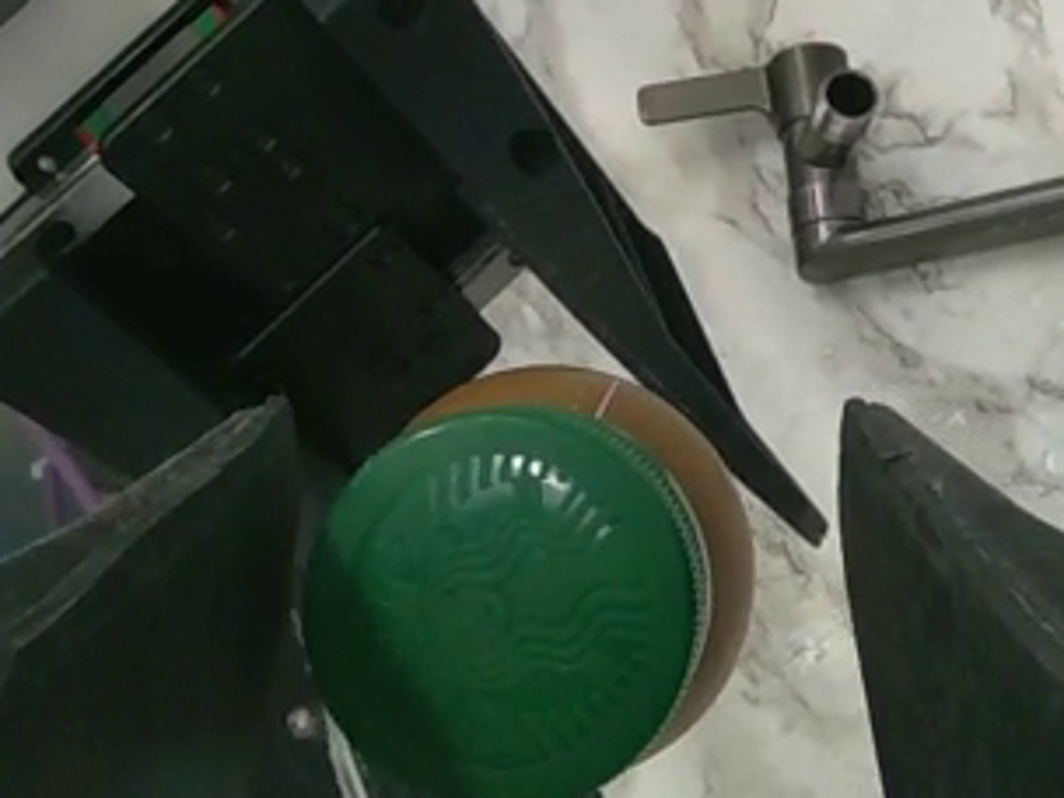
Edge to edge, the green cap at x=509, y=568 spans 4 centimeters.
